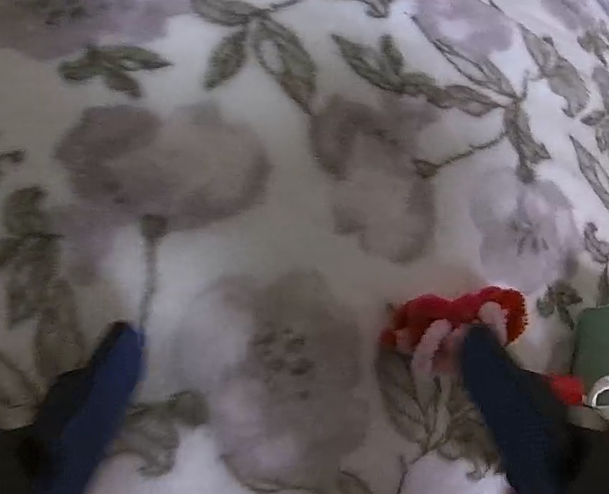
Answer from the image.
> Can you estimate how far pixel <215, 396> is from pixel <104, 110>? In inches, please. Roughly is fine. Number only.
4
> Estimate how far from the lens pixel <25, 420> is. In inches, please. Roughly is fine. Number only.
4
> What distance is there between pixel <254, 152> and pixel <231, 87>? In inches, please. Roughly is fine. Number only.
1
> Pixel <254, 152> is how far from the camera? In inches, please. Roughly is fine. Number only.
6
